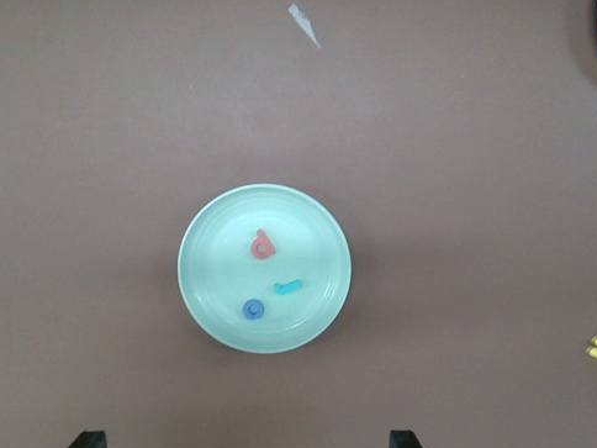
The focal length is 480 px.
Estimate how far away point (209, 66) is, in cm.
52.8
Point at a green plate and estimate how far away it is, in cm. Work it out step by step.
Position in the image: (264, 258)
Opposite edges: (203, 208), (324, 328)
Size in pixels = √((324 - 203)² + (328 - 208)²) = 170 px
Actual size ≈ 19.6 cm
Depth = focal length · actual size / size in pixels = 480 · 19.6 / 170 = 55.3 cm
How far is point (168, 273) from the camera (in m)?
0.571
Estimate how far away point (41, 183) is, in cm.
55.0
